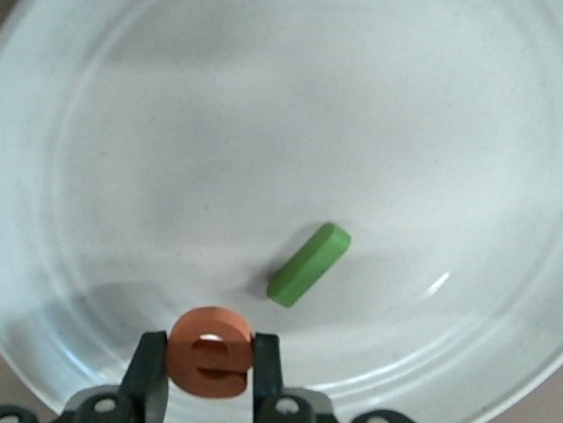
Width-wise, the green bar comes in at 1.1 centimeters.
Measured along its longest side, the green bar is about 3.2 centimeters.
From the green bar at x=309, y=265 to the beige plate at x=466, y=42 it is 8.1 centimeters.
